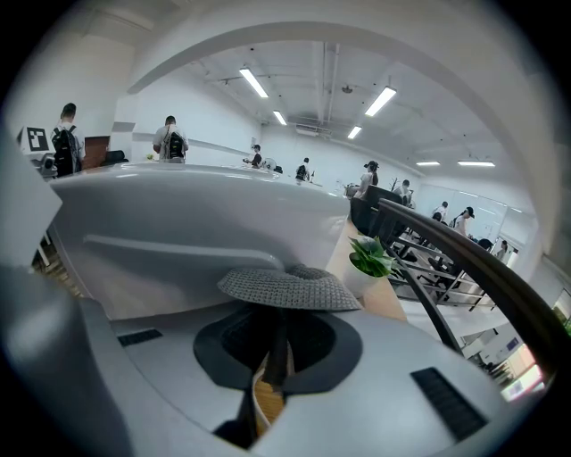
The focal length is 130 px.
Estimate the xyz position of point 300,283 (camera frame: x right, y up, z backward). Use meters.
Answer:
(0.010, -0.037, -0.086)

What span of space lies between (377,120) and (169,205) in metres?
5.046

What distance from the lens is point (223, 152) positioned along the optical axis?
12.277 feet

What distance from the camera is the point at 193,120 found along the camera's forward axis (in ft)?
7.690

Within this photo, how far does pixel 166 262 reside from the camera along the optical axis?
0.231ft

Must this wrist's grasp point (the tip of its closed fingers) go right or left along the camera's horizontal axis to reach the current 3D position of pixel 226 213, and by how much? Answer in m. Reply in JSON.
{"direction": "left", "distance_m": 0.026}

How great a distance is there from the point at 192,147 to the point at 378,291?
13.669ft

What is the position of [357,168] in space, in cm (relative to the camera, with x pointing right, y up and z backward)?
(279.3, 230.7, -466.3)

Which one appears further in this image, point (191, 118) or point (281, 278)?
point (191, 118)

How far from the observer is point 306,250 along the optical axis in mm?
98

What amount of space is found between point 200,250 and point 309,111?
537.8 centimetres

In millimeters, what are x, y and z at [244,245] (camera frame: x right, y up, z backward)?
(-26, -12, -83)

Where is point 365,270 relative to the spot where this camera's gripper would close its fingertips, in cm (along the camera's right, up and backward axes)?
(20.6, -5.6, -19.5)

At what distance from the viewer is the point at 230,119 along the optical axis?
3359 mm

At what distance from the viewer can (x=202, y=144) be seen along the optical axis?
9.670 ft

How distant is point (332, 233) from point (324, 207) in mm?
23

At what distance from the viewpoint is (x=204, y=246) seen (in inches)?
2.98

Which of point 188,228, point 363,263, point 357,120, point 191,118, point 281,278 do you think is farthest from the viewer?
point 357,120

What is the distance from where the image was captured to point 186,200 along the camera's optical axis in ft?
0.205

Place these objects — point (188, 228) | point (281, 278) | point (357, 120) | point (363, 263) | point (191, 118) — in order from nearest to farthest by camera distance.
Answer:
point (188, 228)
point (281, 278)
point (363, 263)
point (191, 118)
point (357, 120)

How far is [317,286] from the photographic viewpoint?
8.2 centimetres

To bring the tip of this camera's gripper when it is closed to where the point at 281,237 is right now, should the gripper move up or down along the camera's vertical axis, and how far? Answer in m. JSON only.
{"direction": "up", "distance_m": 0.046}

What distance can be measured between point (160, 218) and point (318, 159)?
573.0 centimetres

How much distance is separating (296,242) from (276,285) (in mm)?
32

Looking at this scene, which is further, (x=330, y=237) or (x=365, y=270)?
(x=365, y=270)

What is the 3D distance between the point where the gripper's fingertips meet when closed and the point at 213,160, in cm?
453.8

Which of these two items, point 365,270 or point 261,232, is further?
point 365,270
